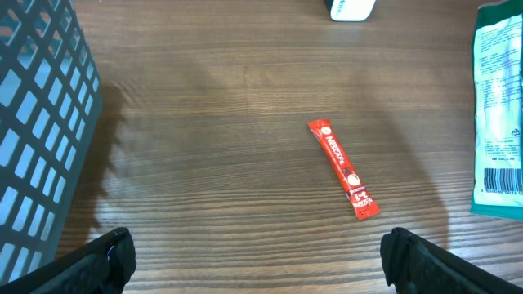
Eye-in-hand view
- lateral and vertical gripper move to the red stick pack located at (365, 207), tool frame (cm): 13.5 right, 14.9 down
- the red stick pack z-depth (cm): 34.5
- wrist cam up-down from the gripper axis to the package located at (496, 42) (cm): 5.0 up
